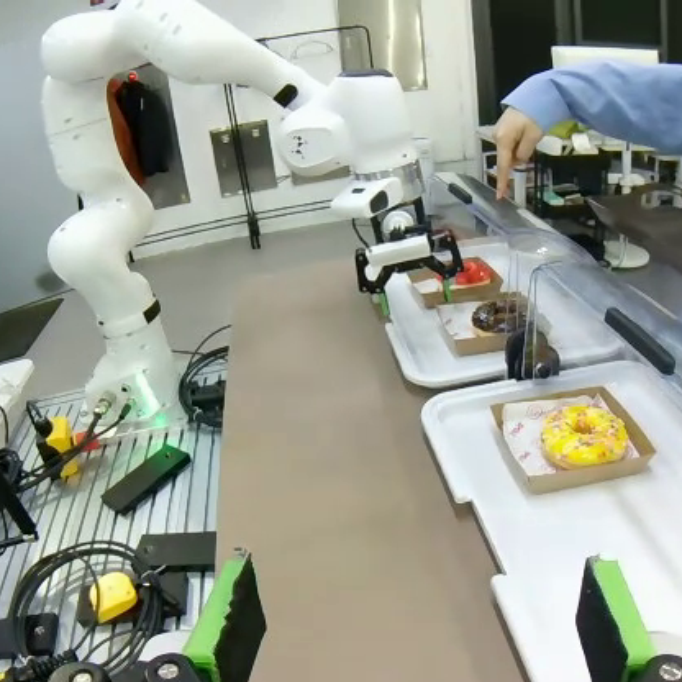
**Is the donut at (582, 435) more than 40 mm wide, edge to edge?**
Yes

